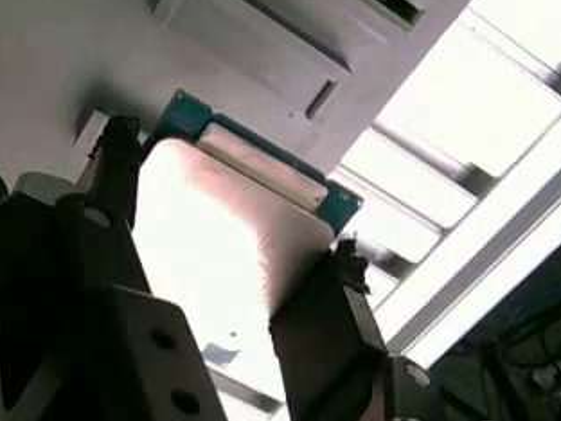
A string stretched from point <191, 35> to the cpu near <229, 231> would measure 7.7 centimeters.
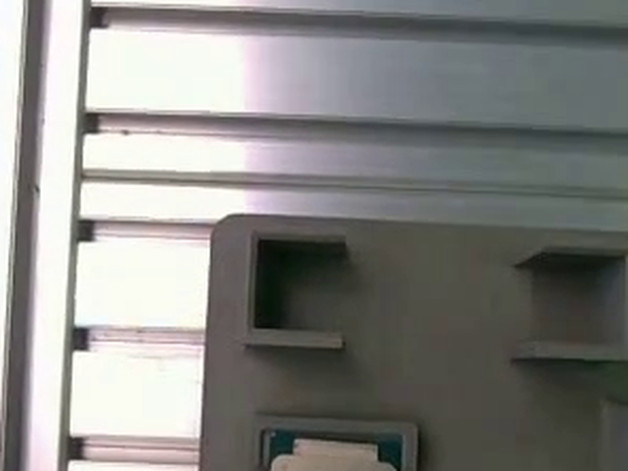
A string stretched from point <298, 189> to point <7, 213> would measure 10.7 centimeters.
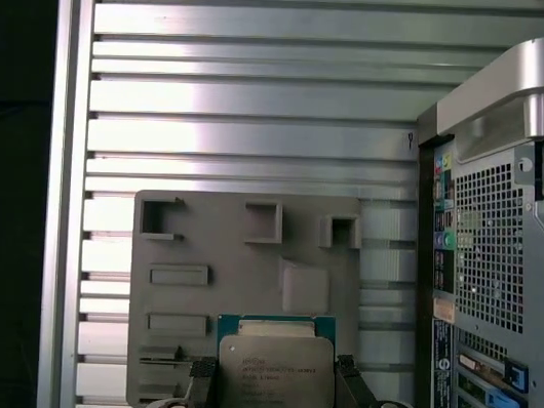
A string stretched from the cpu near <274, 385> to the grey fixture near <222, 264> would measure 24.4 centimeters.
